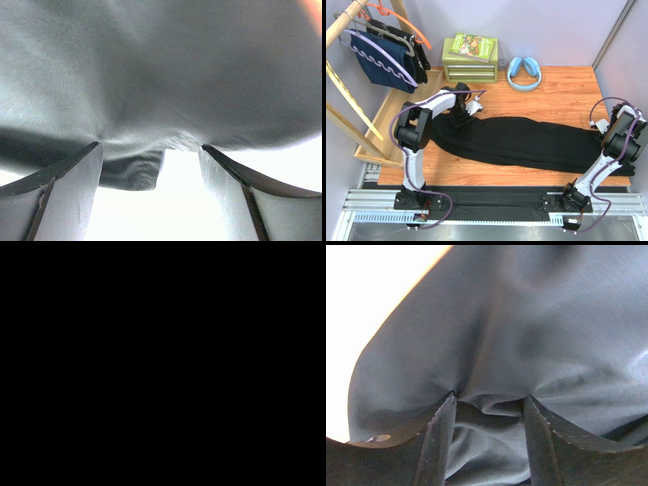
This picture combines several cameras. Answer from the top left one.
The side offset from the fingertips to the trousers at (140, 66) works out to 0.4 cm left.
